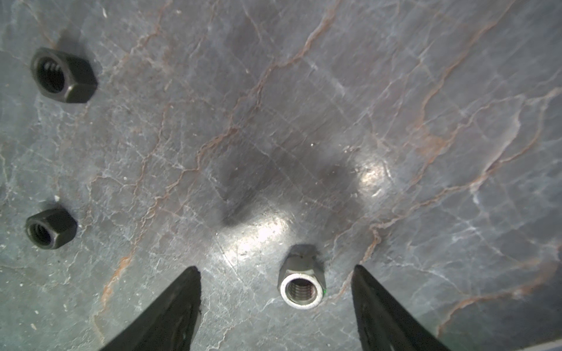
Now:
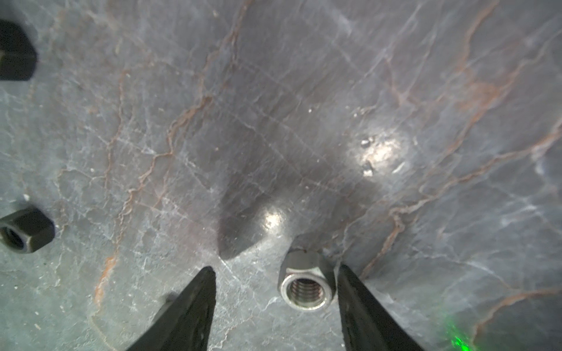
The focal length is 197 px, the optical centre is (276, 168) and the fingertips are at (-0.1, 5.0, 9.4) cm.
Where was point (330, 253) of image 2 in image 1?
[322, 259]
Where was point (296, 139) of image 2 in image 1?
[300, 165]
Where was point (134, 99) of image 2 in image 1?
[173, 124]
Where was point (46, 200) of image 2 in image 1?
[76, 202]
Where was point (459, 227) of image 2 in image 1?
[422, 241]
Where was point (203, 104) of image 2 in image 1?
[229, 133]
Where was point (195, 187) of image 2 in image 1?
[214, 198]
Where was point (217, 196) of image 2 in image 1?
[232, 207]
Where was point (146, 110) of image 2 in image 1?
[182, 134]
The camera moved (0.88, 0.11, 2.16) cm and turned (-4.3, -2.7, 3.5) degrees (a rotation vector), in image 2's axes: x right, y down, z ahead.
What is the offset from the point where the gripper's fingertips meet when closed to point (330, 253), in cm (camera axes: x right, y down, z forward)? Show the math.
Same point in image 1: (322, 259)
Lens distortion: small, but non-square pixels can throw off triangulation
Estimated depth ≈ 9.3 cm
Right of the camera ≈ 2.6 cm
Down from the camera ≈ 3.8 cm
From the fingertips = (right, down, depth) - fingertips = (2.6, 3.8, 9.3) - (-0.1, 5.0, 9.4) = (2.7, -1.2, -0.1) cm
Between the fingers? maybe
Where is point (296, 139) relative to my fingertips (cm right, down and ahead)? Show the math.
Same point in image 1: (300, 165)
Lens distortion: small
Without the rotation = (300, 165) rotated by (4.3, 2.7, -3.5) degrees = (309, 148)
Shift in x = 309 - 296 = 13 px
Pixels from centre = 309 - 276 = 33 px
Depth = (focal length * move right - pixels from centre * move ahead) / shift = (197 * 0.88 - 33 * 2.16) / 13 = (173.36 - 71.28) / 13 = 102.08 / 13 = 7.9 cm
Right of the camera = (x - centre x) * depth / focal length = (296 - 276) * 7.9 / 197 = 0.8 cm
Down from the camera = (y - centre y) * depth / focal length = (139 - 168) * 7.9 / 197 = -1.2 cm
From the fingertips = (right, down, depth) - fingertips = (0.8, -1.2, 7.9) - (-0.1, 5.0, 9.4) = (0.9, -6.2, -1.5) cm
Between the fingers? no
